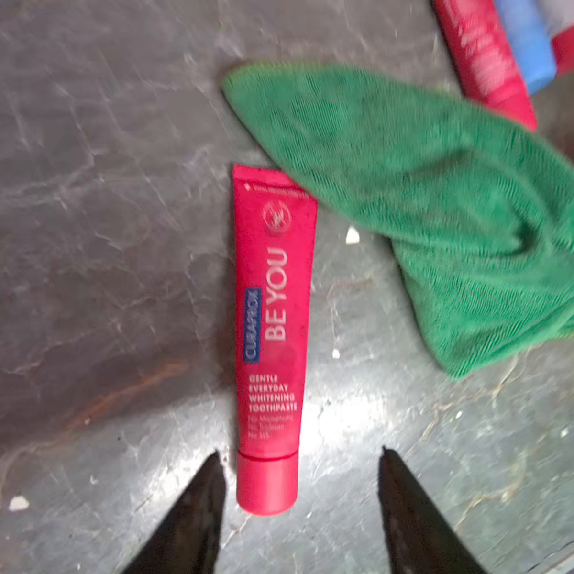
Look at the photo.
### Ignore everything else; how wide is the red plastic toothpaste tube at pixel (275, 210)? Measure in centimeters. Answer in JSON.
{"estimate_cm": 3.4}

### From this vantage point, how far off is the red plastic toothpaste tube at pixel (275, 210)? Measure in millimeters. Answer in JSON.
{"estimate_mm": 160}

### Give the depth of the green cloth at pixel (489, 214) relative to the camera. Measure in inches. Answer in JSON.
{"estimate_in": 6.2}

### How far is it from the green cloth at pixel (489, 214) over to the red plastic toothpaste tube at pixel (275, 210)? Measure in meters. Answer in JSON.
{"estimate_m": 0.105}

